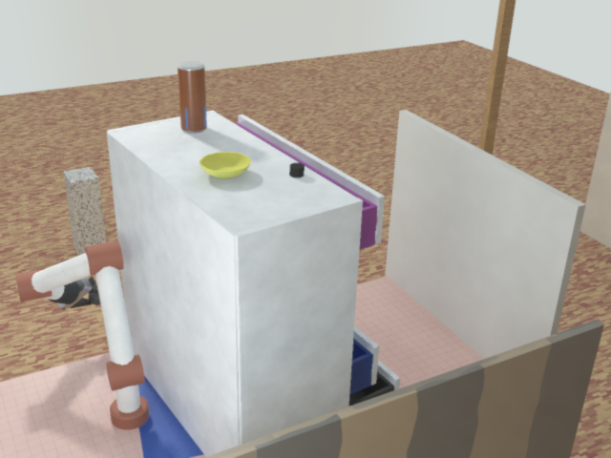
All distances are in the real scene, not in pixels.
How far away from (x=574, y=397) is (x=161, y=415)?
33.57 inches

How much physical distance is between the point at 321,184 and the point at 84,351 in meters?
1.92

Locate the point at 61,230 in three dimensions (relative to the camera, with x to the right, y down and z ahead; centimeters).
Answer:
(-122.2, 0.7, 377.6)

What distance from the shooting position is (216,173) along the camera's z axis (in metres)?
1.29

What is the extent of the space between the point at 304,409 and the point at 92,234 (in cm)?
234.6

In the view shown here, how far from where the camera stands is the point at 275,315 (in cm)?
124.6

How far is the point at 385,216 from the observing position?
400.6 cm

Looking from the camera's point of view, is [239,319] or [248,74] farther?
[248,74]

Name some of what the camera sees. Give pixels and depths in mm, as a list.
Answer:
- bowl [224,164]: 1359 mm

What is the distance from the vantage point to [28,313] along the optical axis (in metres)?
3.13

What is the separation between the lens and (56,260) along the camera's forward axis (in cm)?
352.1

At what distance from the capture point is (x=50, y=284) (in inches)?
61.69

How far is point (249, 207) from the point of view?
1221mm

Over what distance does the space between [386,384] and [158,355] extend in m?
0.48

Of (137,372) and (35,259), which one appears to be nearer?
(137,372)

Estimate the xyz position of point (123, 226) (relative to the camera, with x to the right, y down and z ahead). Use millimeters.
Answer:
(-377, -5, 1564)

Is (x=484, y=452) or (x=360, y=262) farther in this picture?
(x=360, y=262)

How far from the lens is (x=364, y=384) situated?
4.908 ft
